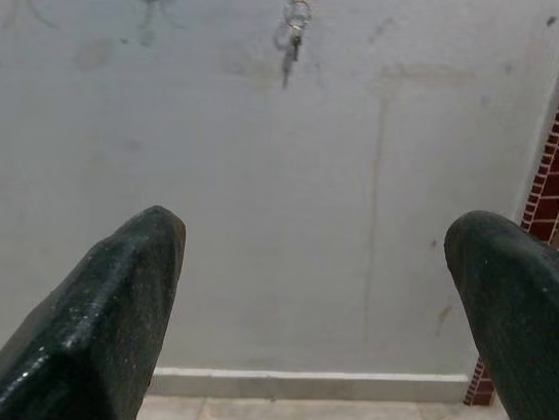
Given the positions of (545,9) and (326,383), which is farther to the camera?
(326,383)

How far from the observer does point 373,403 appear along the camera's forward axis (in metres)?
1.056

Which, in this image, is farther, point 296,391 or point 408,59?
point 296,391

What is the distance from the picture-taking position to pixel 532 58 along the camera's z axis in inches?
27.68

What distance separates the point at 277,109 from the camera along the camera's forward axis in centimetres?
74.6

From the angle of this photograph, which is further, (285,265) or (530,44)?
(285,265)

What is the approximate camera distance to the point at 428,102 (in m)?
0.740

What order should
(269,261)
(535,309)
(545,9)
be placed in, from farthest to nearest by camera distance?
(269,261)
(545,9)
(535,309)

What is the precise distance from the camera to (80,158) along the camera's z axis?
803 millimetres

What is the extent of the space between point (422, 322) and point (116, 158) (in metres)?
0.753

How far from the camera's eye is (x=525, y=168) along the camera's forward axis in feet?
2.602

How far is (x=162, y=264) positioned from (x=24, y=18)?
0.793 metres

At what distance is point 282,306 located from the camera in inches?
36.99

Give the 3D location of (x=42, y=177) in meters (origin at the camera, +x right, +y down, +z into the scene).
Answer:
(-0.474, -0.066, 0.819)

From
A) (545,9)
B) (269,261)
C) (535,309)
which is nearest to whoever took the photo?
(535,309)

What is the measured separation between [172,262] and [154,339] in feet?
0.057

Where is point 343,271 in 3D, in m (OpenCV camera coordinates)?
(0.135, 0.131, 0.896)

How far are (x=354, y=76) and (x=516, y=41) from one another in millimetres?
274

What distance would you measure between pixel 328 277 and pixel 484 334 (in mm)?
829

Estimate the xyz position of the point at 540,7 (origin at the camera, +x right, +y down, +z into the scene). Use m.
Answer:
(0.422, -0.328, 0.668)

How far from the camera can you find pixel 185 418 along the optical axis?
101.3 cm

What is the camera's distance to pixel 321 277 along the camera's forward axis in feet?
2.962

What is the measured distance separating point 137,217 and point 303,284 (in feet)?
2.758
